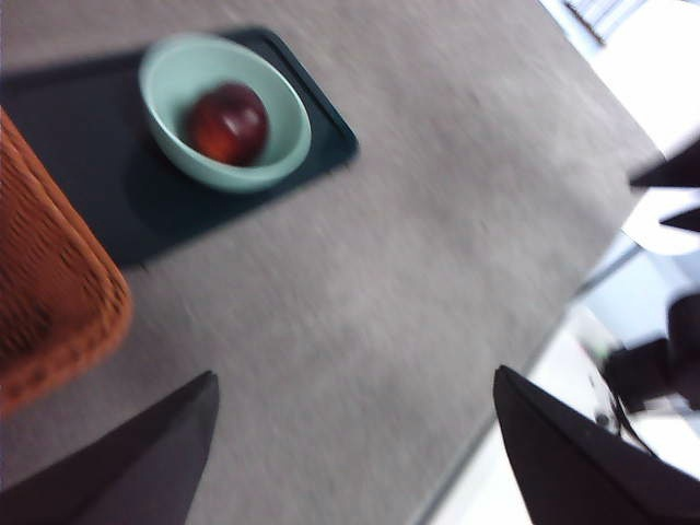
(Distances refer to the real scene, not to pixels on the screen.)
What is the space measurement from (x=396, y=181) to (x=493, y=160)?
16.6 cm

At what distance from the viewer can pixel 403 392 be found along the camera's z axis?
403mm

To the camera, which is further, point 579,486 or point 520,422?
point 520,422

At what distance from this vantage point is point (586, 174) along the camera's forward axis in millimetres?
702

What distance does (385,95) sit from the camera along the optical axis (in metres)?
0.561

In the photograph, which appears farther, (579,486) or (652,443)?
(652,443)

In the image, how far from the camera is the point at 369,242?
0.455 meters

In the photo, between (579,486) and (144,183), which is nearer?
(579,486)

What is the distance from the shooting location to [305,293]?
15.71 inches

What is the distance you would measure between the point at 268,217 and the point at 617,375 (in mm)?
385

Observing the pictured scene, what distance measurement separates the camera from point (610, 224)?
67.5 cm

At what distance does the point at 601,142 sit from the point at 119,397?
2.436 ft

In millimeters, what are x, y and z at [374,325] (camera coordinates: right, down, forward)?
(14, 53, 417)

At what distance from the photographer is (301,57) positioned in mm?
521

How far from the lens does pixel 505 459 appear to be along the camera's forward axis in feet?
1.393

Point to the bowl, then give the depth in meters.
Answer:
(273, 152), 0.411 meters

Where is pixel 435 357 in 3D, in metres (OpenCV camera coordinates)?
(0.068, 0.082, 0.435)

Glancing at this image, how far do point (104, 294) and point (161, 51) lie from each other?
0.193 m
